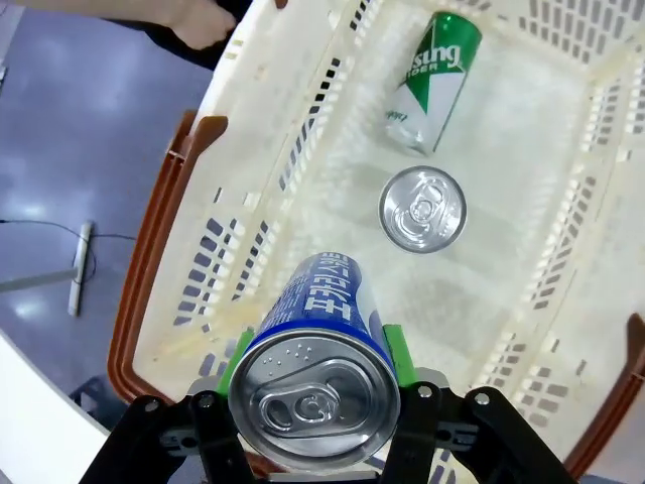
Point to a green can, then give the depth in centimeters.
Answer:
(433, 68), 26.6 centimeters

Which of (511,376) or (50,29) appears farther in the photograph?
(50,29)

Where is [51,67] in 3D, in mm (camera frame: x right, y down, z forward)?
(-1576, -1064, 1530)

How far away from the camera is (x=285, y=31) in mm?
180

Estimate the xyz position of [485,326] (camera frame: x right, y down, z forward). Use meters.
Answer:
(0.157, 0.074, 0.321)

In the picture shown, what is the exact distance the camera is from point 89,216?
1503 millimetres

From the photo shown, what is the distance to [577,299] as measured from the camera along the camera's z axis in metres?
0.203

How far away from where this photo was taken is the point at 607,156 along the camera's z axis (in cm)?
21.9

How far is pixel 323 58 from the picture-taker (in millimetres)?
246

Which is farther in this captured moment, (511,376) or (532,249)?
(532,249)

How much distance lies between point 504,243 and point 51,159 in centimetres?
209.4

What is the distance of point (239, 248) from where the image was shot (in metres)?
0.266

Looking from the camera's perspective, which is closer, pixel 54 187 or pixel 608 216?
pixel 608 216

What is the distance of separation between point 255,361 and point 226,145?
0.407 feet

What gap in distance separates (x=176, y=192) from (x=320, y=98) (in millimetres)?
179

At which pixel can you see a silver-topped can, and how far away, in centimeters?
[423,209], 20.3 centimeters

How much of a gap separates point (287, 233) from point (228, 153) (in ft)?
0.558

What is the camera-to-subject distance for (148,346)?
0.626 feet

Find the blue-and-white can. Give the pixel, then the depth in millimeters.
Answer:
(317, 333), 100 millimeters

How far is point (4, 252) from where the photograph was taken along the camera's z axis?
1719 millimetres
